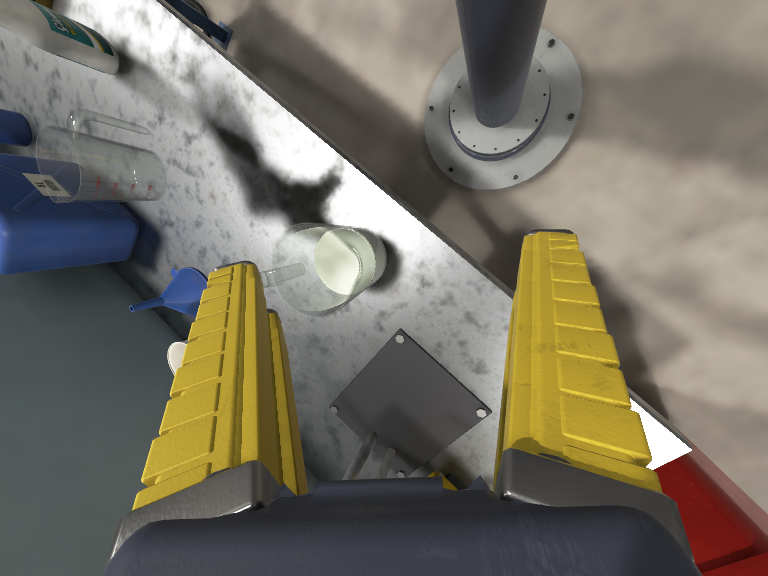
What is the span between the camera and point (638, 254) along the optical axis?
1053 mm

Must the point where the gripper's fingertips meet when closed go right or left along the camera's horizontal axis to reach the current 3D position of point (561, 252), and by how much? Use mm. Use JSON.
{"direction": "right", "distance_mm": 63}

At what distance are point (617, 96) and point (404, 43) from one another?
0.801m

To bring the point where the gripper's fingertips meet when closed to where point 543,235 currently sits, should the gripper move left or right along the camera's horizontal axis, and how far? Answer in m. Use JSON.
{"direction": "right", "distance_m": 0.064}

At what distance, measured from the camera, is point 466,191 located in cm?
120.2

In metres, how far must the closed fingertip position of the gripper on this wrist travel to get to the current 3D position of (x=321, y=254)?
0.323

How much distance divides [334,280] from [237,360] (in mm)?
371

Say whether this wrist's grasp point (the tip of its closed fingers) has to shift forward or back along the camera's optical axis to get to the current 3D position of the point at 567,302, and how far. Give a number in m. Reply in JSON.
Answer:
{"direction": "back", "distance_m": 0.060}

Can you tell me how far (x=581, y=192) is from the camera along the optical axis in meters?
1.070

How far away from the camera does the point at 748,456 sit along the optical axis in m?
1.077

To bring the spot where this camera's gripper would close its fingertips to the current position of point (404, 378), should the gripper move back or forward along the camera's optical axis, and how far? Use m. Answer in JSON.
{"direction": "forward", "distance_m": 0.359}

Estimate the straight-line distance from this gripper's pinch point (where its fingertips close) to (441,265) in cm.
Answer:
31.2

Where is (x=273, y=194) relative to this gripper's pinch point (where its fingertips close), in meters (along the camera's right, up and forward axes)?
(-0.201, 0.165, 0.373)

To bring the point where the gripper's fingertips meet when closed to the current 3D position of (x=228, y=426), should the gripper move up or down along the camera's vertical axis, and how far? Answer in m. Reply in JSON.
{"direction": "down", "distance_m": 0.035}

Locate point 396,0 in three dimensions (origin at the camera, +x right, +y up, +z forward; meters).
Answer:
(0.049, 1.127, 1.133)

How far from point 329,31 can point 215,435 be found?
165.0cm

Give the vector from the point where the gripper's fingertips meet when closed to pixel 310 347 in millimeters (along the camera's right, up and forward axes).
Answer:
(-148, -120, 423)

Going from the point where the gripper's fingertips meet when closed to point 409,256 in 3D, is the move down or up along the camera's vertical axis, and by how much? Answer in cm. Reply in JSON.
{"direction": "up", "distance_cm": 4.7}

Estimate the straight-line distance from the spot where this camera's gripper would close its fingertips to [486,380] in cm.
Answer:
38.5

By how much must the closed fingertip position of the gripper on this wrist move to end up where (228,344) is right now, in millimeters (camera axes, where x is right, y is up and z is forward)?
(-51, -20, -57)
